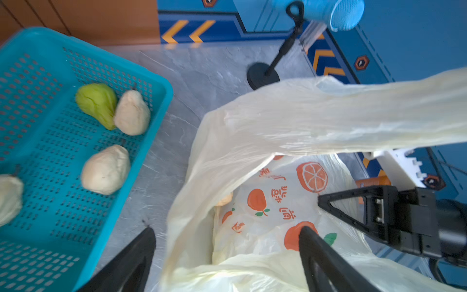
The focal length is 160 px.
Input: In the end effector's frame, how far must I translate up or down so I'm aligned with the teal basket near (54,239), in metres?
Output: down by 0.181 metres
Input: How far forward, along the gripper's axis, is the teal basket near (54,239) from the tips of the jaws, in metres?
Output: 0.121 metres
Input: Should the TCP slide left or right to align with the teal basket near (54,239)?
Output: left
